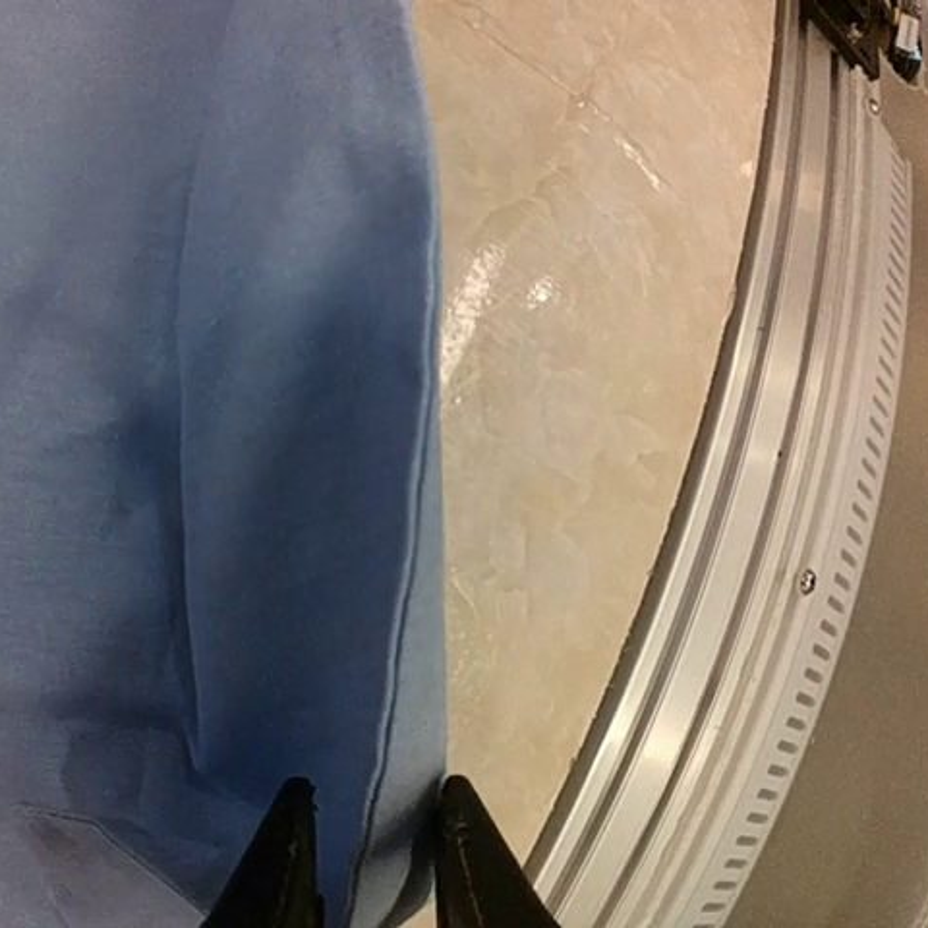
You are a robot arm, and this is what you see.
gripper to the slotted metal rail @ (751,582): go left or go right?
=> Right.
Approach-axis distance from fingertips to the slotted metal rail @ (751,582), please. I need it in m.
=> 0.118 m.
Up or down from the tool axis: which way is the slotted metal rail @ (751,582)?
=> Down.
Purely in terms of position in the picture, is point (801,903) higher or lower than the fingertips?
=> Lower.
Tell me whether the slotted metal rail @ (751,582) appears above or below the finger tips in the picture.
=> Above.
